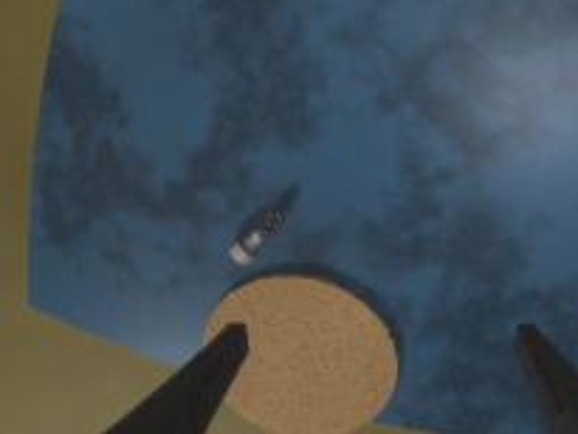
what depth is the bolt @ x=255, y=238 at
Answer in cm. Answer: roughly 20.1 cm
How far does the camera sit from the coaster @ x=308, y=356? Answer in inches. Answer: roughly 8.6 in
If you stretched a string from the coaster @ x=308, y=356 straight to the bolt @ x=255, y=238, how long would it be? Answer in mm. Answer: roughly 59 mm
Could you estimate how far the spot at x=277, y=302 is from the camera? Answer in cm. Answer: roughly 21.3 cm
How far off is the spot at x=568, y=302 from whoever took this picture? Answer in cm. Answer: roughly 19.4 cm
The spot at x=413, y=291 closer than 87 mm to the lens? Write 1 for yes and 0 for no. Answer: 0
